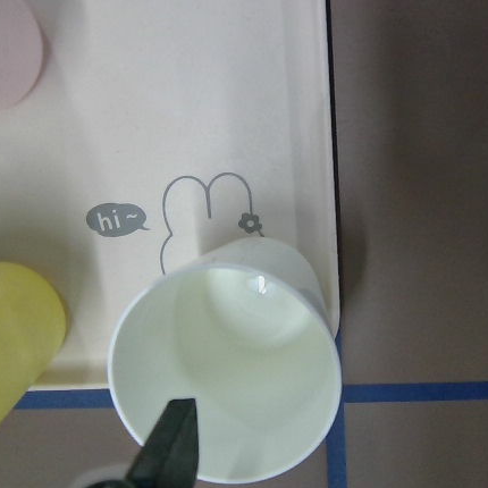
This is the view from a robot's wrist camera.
The jaws are nearer to one of the cream rectangular tray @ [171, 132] and the off-white plastic cup @ [229, 331], namely the off-white plastic cup.
